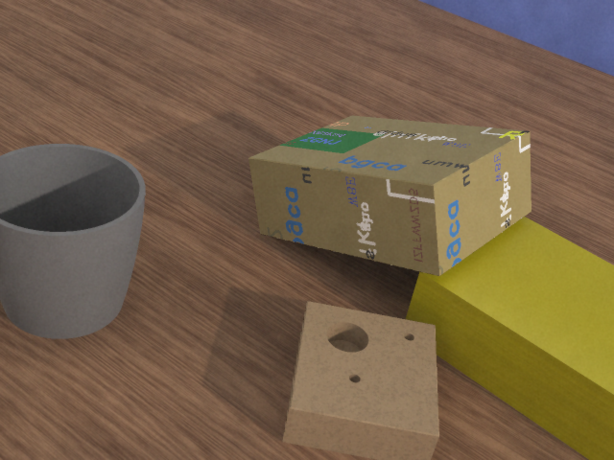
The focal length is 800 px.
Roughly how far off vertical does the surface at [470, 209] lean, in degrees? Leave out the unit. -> 21
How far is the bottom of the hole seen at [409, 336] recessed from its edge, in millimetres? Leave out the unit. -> 3
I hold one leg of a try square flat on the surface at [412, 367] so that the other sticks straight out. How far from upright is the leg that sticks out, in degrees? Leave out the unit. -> 0
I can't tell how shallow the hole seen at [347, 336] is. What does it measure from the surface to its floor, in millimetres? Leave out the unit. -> 11
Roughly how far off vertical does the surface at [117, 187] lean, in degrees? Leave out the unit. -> 4
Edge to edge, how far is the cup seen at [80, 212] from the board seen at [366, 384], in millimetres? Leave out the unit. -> 76
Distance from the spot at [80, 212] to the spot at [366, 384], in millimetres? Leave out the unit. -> 151
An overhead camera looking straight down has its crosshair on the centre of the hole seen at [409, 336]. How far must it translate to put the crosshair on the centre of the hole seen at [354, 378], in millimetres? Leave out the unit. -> 37
